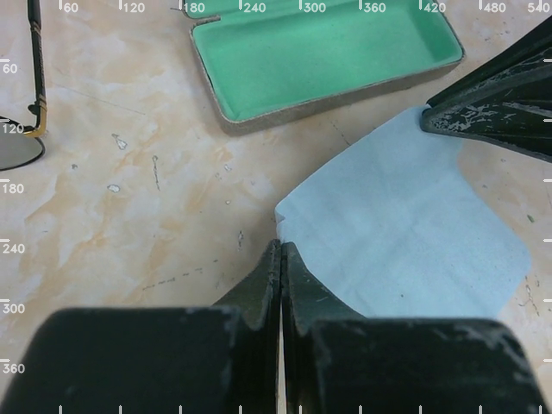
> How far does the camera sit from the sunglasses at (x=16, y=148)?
15.6 cm
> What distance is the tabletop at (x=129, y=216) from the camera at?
16.7 cm
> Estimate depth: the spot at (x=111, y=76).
18.3 cm
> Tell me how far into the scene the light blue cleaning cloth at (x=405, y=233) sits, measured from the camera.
18.5 cm
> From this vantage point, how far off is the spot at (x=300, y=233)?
16.0 cm
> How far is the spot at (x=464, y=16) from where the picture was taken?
24.0 cm
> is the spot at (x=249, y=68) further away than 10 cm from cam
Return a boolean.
true
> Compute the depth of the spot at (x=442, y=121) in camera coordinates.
16.0 cm
